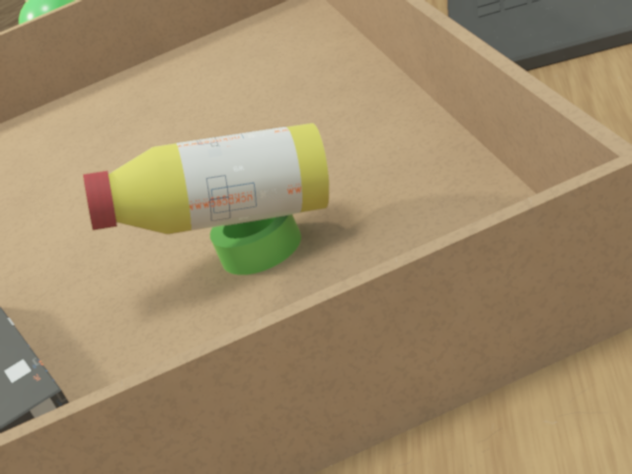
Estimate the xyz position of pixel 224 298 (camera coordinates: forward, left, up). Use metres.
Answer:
(0.562, 0.049, -0.033)

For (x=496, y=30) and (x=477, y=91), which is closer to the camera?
(x=477, y=91)

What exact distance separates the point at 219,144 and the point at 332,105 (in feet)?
0.636

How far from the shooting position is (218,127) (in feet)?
2.494

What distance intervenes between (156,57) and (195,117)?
17.3 centimetres

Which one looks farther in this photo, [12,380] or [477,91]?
[477,91]

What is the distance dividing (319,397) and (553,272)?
106 millimetres

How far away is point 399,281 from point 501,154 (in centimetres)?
20.0

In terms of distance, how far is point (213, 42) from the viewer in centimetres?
92.3

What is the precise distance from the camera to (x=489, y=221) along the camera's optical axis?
40.3 cm

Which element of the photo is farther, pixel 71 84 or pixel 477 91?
pixel 71 84

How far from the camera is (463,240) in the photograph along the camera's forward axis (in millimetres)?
400

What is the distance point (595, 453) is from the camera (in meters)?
0.389

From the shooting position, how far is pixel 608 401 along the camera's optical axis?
1.343 feet

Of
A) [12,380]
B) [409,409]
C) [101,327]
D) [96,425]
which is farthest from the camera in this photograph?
[101,327]

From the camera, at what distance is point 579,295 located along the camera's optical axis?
16.76 inches

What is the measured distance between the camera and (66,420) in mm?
391

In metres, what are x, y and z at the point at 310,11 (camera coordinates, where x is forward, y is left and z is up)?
(0.906, 0.005, 0.195)

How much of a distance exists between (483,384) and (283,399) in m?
0.085

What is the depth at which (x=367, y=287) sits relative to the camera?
39.9 centimetres

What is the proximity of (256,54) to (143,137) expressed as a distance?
130 mm

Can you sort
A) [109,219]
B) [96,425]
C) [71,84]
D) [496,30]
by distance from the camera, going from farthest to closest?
[71,84], [496,30], [109,219], [96,425]

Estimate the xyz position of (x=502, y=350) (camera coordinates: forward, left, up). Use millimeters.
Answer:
(428, -76, -46)
